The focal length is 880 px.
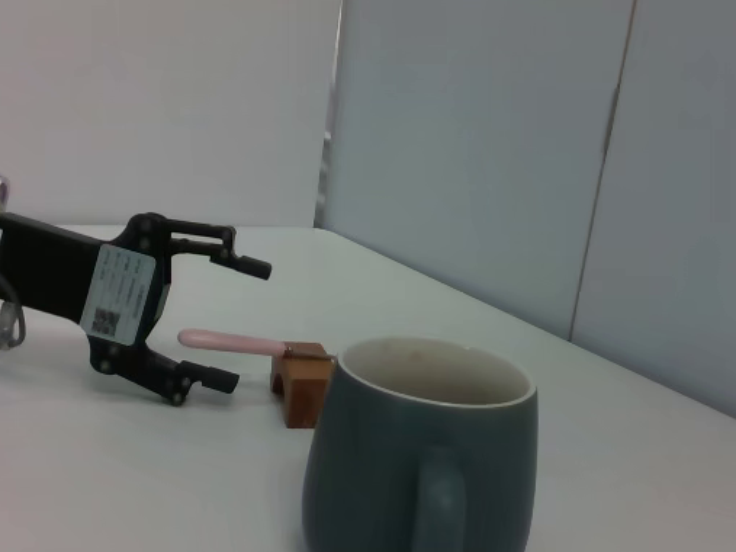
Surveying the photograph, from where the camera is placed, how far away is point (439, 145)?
0.871m

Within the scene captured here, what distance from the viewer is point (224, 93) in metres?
0.945

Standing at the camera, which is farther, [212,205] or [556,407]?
[212,205]

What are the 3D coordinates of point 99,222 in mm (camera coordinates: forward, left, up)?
(919, 278, 55)

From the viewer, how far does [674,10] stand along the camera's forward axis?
63.9 centimetres

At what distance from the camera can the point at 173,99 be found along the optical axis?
919 millimetres

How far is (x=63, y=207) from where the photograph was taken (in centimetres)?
89.4

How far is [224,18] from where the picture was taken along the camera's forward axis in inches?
36.24

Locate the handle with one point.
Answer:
[228,340]

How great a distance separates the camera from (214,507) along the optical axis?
0.394 m

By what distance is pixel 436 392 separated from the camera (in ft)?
1.264

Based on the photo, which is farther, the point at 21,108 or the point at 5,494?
the point at 21,108

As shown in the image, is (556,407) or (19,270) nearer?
(19,270)

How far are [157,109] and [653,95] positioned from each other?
500mm

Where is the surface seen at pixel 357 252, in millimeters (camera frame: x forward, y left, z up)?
(966, 11, 26)

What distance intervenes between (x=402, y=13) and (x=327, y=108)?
15.5 cm

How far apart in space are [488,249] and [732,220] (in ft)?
0.835

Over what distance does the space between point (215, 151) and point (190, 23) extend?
0.134 m
